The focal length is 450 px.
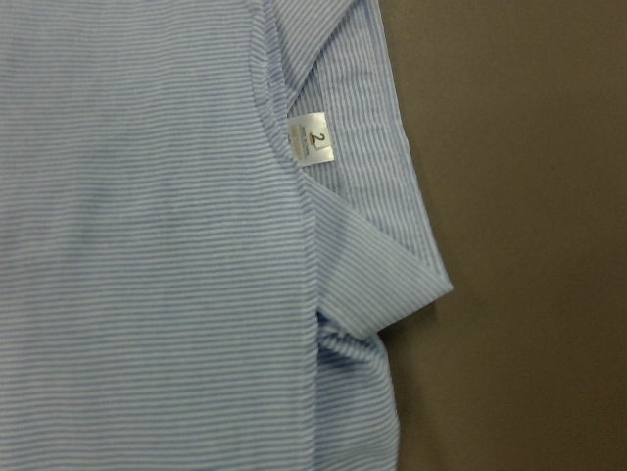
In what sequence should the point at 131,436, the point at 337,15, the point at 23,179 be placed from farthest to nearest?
the point at 337,15 > the point at 23,179 > the point at 131,436

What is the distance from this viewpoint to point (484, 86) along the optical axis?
0.752ft

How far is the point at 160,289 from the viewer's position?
0.624 ft

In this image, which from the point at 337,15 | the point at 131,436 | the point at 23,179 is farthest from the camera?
the point at 337,15

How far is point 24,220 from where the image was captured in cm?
20.3

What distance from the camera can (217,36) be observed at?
0.22 metres

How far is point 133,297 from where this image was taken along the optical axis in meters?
0.19

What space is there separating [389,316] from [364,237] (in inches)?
1.38

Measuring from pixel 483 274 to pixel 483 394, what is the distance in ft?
0.17

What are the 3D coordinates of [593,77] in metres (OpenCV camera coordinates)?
(0.145, -0.082, 0.235)

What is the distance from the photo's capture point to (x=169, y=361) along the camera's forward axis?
0.18 m

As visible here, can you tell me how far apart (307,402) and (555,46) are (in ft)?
0.72

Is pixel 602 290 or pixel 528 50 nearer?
pixel 602 290

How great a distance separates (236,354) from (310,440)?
45 mm

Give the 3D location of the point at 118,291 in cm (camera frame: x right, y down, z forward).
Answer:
(-8.2, 2.4, 18.9)

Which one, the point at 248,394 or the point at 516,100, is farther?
the point at 516,100

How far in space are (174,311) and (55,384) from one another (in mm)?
55

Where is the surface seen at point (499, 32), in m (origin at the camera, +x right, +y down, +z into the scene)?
(0.096, -0.105, 0.236)

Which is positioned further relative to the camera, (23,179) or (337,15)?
(337,15)

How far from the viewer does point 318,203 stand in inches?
8.15

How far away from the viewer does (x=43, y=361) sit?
0.18 meters

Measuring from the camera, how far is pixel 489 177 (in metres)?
0.22

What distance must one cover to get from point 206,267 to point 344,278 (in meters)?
0.06
